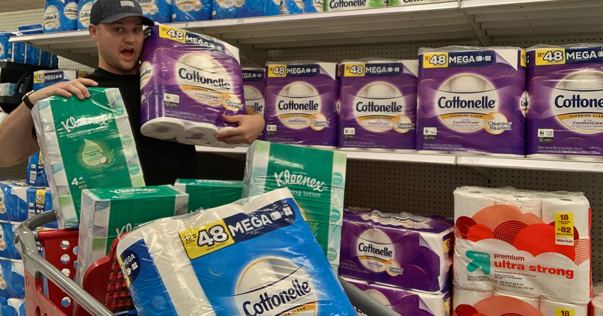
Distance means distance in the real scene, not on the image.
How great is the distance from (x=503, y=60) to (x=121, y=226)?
4.90 ft

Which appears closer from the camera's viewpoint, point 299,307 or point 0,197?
point 299,307

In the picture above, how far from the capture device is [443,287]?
5.66 feet

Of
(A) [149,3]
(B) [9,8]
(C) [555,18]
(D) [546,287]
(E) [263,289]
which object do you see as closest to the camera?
(E) [263,289]

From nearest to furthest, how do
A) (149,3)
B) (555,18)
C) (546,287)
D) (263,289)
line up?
(263,289) → (546,287) → (555,18) → (149,3)

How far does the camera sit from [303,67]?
2098 millimetres

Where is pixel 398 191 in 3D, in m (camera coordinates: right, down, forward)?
(0.54, 0.18, 2.47)

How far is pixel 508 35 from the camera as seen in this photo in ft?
7.16

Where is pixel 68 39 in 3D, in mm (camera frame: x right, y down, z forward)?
(-1291, -659, 2473)

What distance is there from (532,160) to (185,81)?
1339 millimetres

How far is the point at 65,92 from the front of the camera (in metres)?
1.35

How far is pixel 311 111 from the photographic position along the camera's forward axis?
2.08 metres

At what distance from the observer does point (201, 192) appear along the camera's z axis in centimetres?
125

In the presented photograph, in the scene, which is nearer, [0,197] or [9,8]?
[0,197]

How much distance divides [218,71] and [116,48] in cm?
43

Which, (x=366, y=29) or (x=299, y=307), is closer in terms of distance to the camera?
(x=299, y=307)

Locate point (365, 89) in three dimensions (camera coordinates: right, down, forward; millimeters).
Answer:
(286, -308, 1990)

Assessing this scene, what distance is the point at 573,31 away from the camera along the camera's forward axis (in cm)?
207

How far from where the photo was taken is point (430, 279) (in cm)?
170

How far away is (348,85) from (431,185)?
0.78 meters

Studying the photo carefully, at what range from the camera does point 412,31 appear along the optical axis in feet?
7.16

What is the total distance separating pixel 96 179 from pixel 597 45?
5.85 feet

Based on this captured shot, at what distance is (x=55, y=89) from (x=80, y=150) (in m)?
0.23
